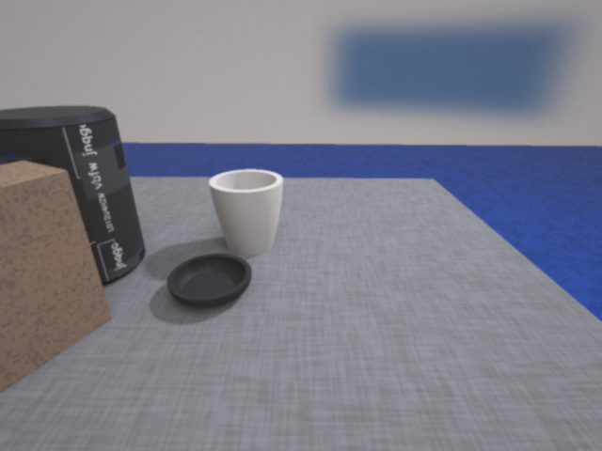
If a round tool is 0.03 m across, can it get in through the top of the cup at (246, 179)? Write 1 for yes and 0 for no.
1

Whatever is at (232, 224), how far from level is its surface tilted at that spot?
80°

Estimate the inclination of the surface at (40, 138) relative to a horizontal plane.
90°

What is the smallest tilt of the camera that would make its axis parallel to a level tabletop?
26°

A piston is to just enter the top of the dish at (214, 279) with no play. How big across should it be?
0.05 m

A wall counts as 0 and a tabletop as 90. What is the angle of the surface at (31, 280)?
0°

